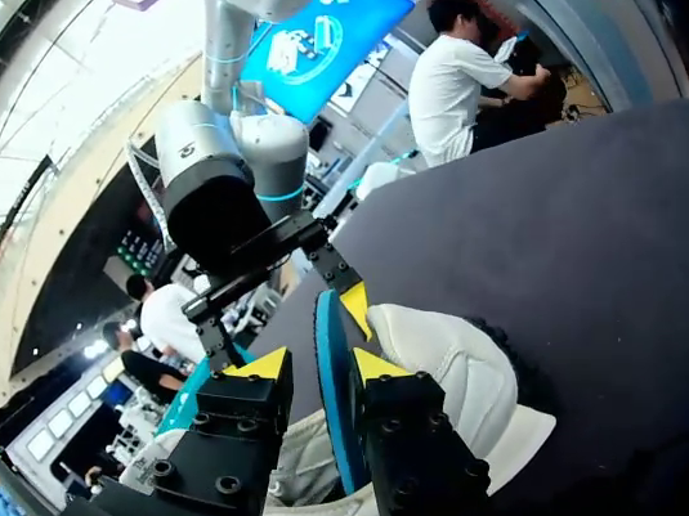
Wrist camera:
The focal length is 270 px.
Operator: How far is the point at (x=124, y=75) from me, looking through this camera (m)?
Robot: Looks like 2.794 meters.
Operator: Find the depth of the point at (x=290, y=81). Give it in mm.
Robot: Roughly 1301 millimeters.
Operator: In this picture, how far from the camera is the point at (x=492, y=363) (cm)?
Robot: Close to 10.4 centimeters.
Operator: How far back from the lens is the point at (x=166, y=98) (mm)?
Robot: I'd say 3831 millimeters.
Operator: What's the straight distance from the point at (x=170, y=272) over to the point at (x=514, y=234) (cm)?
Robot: Best guess: 656.4 centimeters.
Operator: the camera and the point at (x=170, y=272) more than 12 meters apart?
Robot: no
